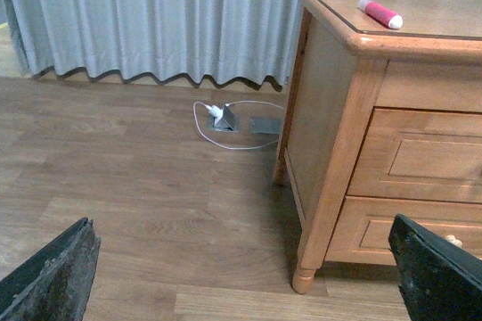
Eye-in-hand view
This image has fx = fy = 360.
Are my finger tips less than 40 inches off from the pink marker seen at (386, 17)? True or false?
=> true
